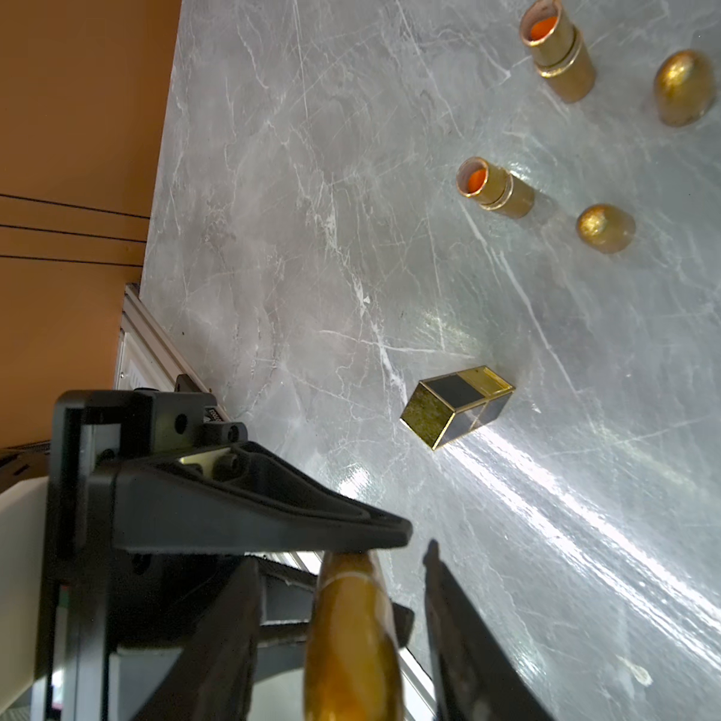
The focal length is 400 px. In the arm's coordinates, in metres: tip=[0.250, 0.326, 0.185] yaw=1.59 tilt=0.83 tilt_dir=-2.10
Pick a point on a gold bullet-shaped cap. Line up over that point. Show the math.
Gold bullet-shaped cap: pixel (685, 79)
Spot straight below the gripper: (365, 569)
Offset right in the picture ≈ 0.048 m
Offset up in the picture ≈ 0.142 m
Picture right, in the arm's axes = (cos(yaw), sin(yaw)) = (cos(1.59), sin(1.59)) = (-0.019, 1.000)
Picture up, in the arm's axes = (-sin(yaw), cos(yaw)) = (-1.000, -0.019)
Move = offset right · picture right + offset up · picture up = 0.048 · (-0.019, 1.000) + 0.142 · (-1.000, -0.019) = (-0.143, 0.045) m
Target = tip + move = (0.250, 0.326) + (-0.143, 0.045) = (0.107, 0.371) m
Length of the move = √((-0.143)² + 0.045²) = 0.150 m
Lined up already (within 0.02 m)? 0.150 ≥ 0.02, so no
